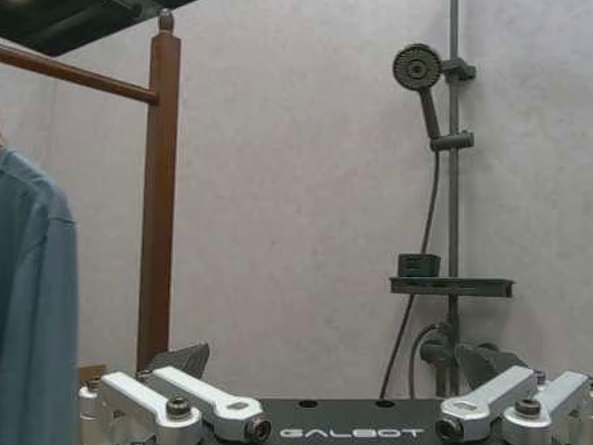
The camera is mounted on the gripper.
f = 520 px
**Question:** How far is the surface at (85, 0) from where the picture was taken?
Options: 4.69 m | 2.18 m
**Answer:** 4.69 m

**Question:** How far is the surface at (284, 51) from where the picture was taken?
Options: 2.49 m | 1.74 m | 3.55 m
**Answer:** 1.74 m

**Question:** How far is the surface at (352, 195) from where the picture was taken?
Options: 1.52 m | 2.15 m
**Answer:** 1.52 m

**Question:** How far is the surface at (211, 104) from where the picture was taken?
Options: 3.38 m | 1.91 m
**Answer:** 1.91 m

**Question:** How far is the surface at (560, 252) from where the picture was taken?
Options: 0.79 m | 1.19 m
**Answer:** 1.19 m

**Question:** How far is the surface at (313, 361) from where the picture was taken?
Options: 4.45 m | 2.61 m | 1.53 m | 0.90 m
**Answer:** 1.53 m

